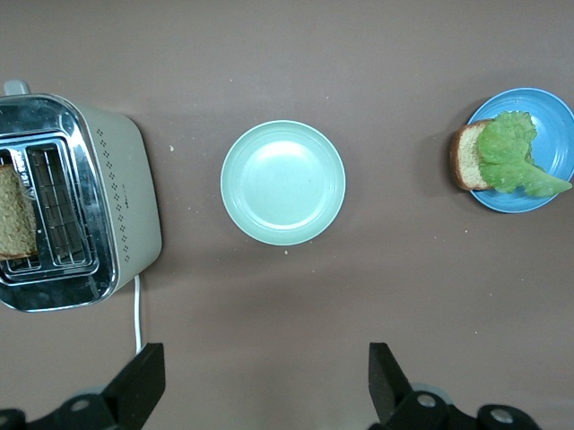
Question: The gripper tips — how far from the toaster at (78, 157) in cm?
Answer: ~34.1 cm

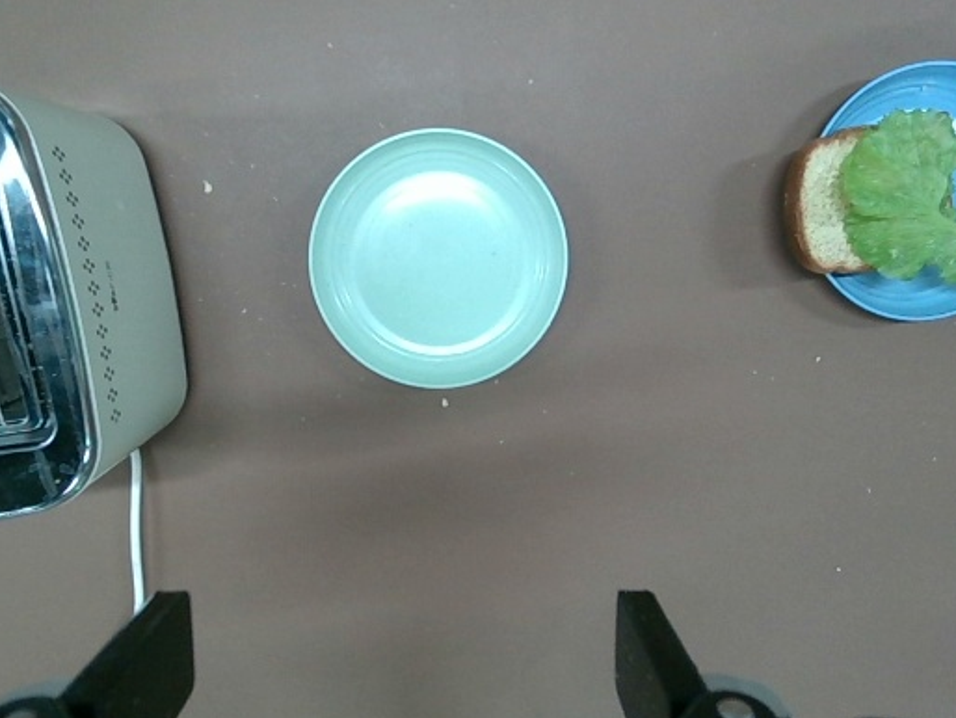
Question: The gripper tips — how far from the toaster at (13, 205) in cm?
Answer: ~34.1 cm

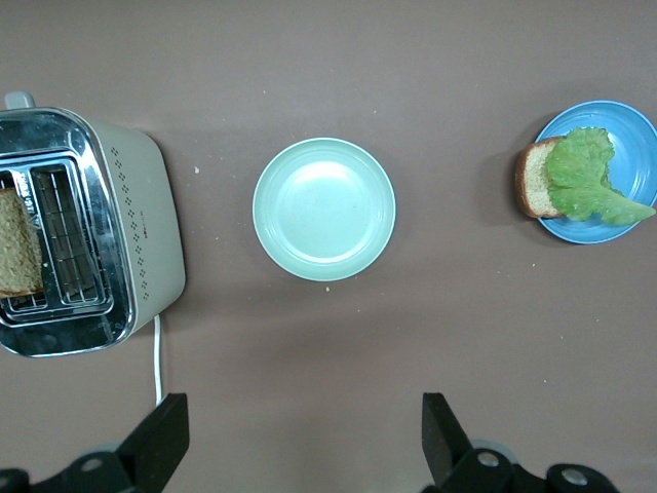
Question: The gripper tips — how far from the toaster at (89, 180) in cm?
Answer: ~34.1 cm

